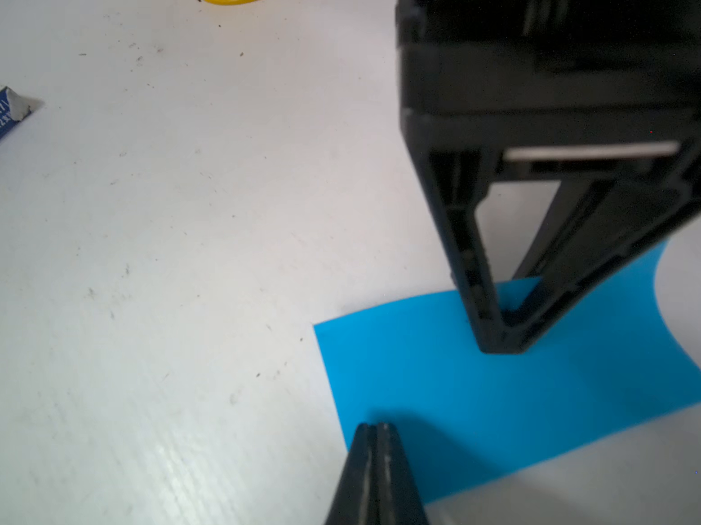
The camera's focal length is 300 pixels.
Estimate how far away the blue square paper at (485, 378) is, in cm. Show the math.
Actual size: about 12.1 cm
Endpoints: (340, 423), (665, 324)
Size in the image = sqrt((665 - 340)^2 + (423 - 324)^2) = 340 px
Depth = focal length * actual size / size in the image = 300 * 12.1 / 340 = 10.7 cm
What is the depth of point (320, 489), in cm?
9.6
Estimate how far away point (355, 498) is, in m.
0.07
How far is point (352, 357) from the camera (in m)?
0.11
